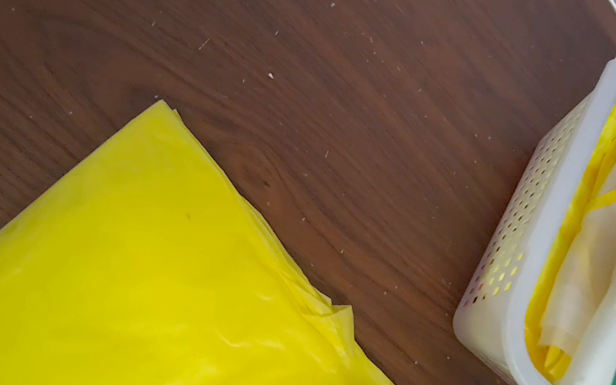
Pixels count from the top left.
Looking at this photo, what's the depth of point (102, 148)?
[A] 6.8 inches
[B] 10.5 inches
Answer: [B] 10.5 inches
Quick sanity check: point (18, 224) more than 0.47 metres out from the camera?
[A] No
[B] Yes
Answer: [A] No
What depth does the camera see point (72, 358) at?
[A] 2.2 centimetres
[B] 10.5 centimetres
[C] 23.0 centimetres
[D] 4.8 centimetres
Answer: [C] 23.0 centimetres
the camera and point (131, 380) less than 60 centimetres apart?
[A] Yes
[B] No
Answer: [A] Yes
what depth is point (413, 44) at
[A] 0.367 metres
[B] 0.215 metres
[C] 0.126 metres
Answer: [A] 0.367 metres
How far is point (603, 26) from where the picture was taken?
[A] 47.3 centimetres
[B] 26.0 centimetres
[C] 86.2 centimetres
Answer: [A] 47.3 centimetres
